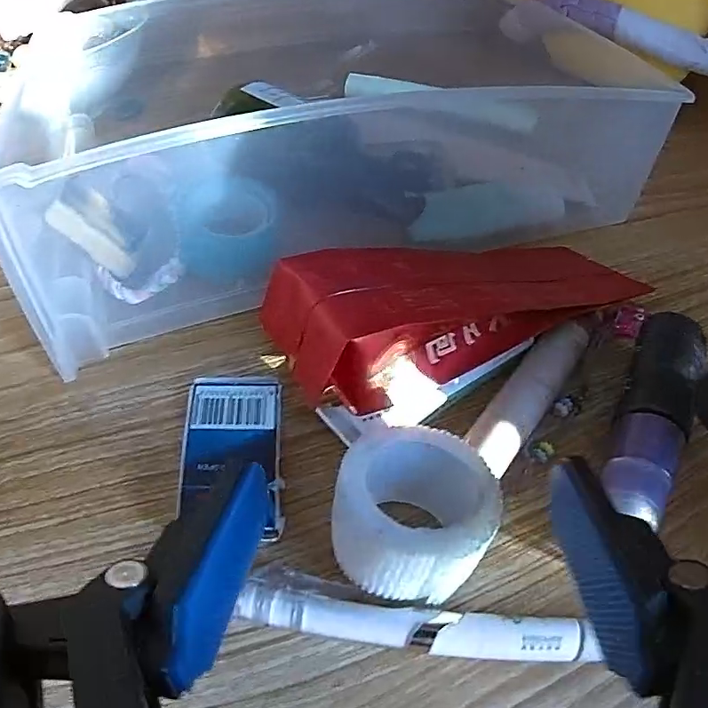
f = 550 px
### Would the blue tape roll near 229,225 have a smaller row number than the white translucent tape roll near 426,469 in an image array where row 0 is the top?
yes

### Which half of the photo should I crop off to keep the blue tape roll near 229,225, right or left?
right

### If the blue tape roll near 229,225 slid into the white translucent tape roll near 426,469, which way would the white translucent tape roll near 426,469 get knocked from the camera's view, left or right?
right

